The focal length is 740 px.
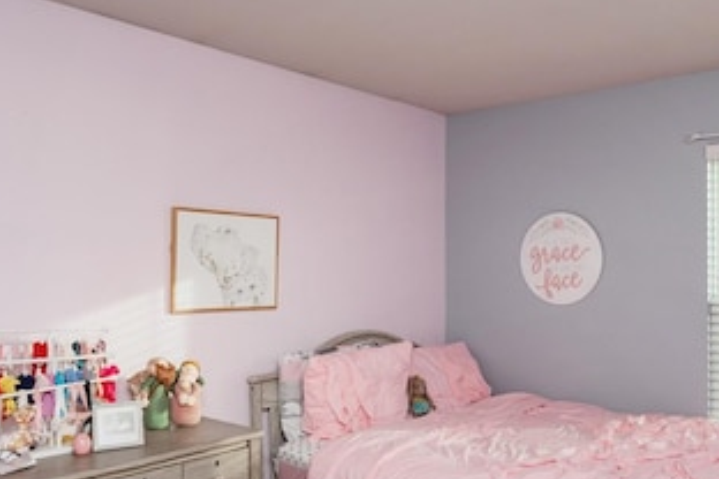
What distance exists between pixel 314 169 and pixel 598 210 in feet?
4.98

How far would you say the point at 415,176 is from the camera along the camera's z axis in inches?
176

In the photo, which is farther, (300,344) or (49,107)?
(300,344)

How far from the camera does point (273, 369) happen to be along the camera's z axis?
3.60 m

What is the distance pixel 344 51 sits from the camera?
3414 mm

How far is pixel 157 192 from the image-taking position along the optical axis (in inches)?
127

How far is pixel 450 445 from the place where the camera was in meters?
3.00

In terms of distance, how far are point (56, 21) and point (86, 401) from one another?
139 cm

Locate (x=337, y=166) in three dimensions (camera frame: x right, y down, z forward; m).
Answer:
(-0.10, -0.37, 3.99)

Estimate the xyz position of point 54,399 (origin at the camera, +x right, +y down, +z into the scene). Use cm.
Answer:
(-104, 56, 268)

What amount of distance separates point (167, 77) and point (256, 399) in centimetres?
145

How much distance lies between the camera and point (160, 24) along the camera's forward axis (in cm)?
316

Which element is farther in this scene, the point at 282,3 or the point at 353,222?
the point at 353,222

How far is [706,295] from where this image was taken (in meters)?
3.48

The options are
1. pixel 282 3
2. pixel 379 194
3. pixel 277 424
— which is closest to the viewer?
pixel 282 3

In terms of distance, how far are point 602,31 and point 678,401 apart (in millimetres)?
1847

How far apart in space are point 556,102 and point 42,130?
2.59m

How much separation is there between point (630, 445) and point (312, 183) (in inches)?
78.7

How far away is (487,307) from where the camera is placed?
4387mm

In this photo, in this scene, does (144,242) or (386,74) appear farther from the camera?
(386,74)

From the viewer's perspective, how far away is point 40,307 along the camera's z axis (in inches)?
112

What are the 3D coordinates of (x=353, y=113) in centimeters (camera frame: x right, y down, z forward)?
(-1, -66, 410)

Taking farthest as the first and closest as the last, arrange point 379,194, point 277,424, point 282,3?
1. point 379,194
2. point 277,424
3. point 282,3
